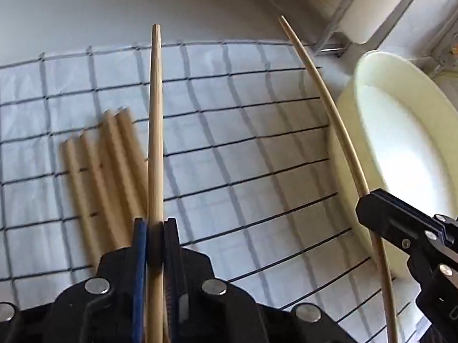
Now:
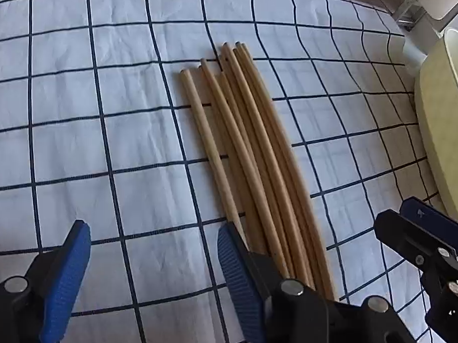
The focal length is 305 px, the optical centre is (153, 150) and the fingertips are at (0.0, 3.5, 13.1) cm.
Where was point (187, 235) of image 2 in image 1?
[57, 279]
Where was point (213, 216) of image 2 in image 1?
[81, 264]
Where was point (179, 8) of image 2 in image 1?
[71, 80]
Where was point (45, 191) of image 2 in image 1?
out of view
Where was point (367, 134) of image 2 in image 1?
[256, 180]
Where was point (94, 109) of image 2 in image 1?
out of view
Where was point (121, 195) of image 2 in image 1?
[11, 246]
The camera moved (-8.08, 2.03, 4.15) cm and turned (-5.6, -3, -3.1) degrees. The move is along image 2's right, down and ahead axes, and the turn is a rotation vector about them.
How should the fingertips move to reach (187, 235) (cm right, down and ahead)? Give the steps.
Same point in image 1: (57, 279)
Lens distortion: too large to triangulate
Depth ≈ 17.0 cm
Right of the camera ≈ 1.9 cm
Down from the camera ≈ 4.9 cm
From the fingertips = (right, down, depth) - fingertips = (1.9, 4.9, 17.0) - (0.0, 3.5, 13.1) = (1.9, 1.4, 3.9) cm
Between the fingers? no
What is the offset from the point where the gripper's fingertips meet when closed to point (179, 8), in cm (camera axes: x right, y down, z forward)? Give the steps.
Same point in image 1: (71, 80)
Lens distortion: too large to triangulate
Depth ≈ 23.1 cm
Right of the camera ≈ 2.1 cm
Down from the camera ≈ -11.7 cm
From the fingertips = (right, down, depth) - fingertips = (2.1, -11.7, 23.1) - (0.0, 3.5, 13.1) = (2.1, -15.2, 10.0) cm
Between the fingers? no
